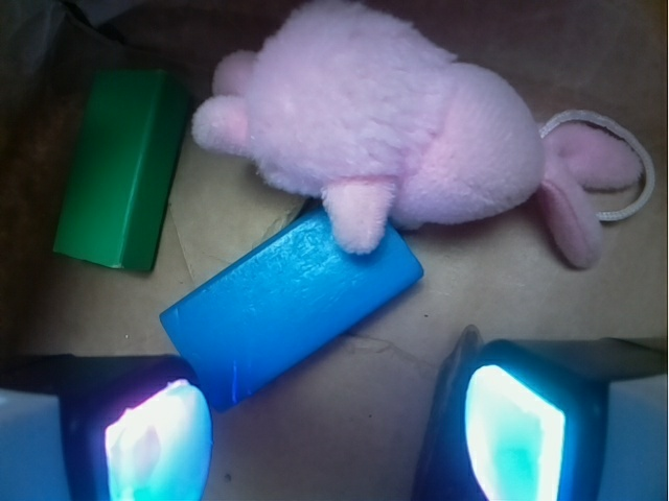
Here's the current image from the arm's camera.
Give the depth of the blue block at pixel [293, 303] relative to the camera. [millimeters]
approximately 83mm
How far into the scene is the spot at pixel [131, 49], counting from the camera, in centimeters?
approximately 12.1cm
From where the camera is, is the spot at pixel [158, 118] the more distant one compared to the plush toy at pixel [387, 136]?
yes
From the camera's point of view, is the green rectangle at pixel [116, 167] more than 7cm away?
yes
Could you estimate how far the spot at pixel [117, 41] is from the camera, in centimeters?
approximately 12.1cm
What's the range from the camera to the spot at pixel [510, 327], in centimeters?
approximately 8.9cm
